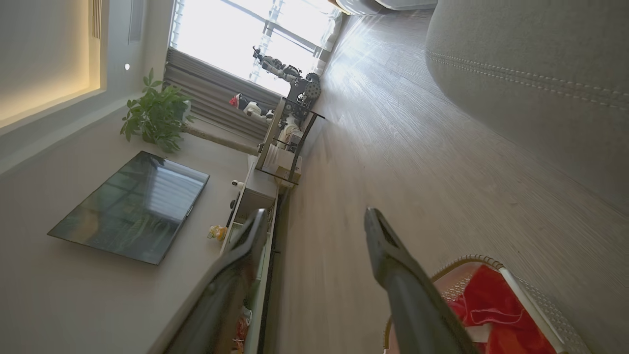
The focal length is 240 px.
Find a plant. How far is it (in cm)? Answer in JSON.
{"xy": [155, 115], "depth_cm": 297.4}
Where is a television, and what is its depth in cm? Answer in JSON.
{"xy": [130, 206], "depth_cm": 210.5}
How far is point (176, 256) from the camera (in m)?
1.946
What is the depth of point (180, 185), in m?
2.481
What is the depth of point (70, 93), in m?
2.691
